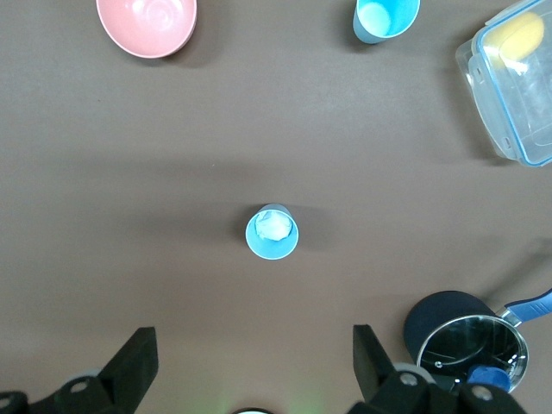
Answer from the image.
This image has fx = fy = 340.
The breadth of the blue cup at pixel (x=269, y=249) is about 8.4 cm.
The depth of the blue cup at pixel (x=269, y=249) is 52.2 cm.
